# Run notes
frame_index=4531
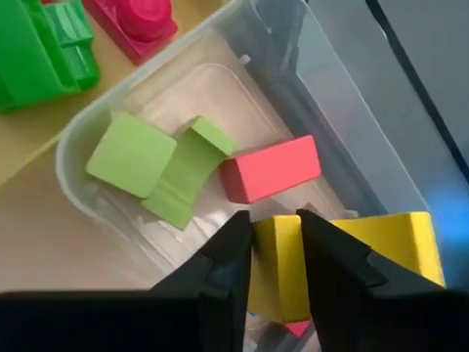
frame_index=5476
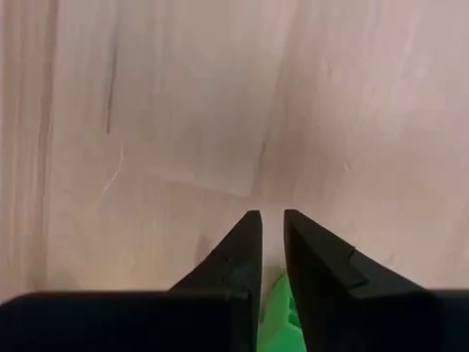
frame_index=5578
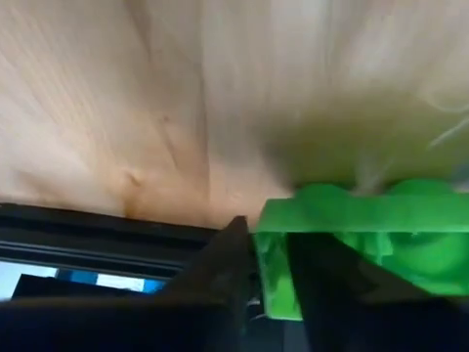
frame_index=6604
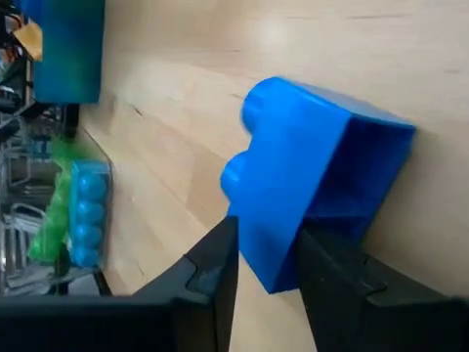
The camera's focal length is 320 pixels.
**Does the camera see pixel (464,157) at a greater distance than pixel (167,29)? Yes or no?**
no

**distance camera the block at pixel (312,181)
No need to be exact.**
approximately 8 centimeters

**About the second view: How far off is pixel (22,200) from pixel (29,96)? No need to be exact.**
approximately 5 centimeters

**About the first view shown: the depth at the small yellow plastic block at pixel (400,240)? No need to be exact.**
approximately 10 centimeters

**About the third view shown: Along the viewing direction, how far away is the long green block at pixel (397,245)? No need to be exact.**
approximately 9 centimeters

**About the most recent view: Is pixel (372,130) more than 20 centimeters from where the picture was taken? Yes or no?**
no

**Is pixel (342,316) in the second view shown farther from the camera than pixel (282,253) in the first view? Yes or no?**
no

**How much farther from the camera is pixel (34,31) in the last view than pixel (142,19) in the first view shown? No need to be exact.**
23 centimeters

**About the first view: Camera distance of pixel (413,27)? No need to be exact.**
approximately 157 centimeters

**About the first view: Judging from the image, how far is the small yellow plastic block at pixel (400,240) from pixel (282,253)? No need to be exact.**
approximately 4 centimeters

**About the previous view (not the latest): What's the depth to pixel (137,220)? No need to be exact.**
approximately 17 centimeters

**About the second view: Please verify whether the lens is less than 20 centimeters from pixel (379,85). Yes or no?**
yes

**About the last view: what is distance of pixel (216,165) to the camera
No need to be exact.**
approximately 16 centimeters

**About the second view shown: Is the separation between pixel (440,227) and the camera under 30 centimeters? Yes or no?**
yes

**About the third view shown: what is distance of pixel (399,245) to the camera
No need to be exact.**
approximately 9 centimeters

